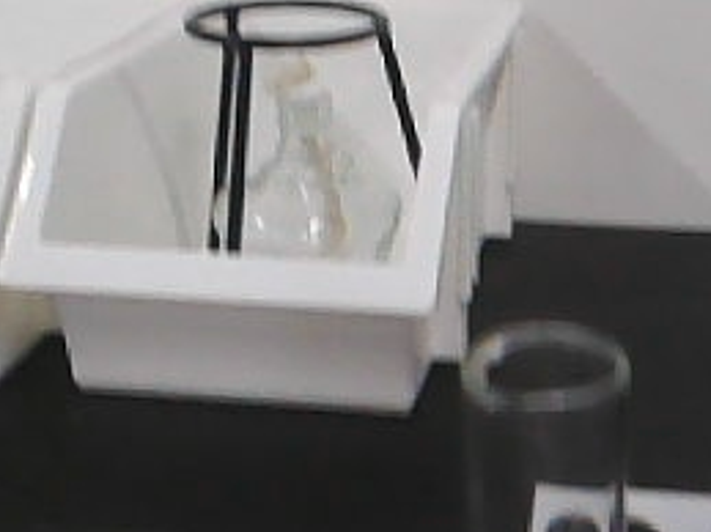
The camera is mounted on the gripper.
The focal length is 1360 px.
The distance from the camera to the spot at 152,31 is 604 mm.
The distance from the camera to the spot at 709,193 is 656 mm.
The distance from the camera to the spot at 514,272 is 617 mm.
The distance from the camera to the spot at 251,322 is 488 mm.
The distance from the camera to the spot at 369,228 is 579 mm.
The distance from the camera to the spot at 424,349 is 499 mm.
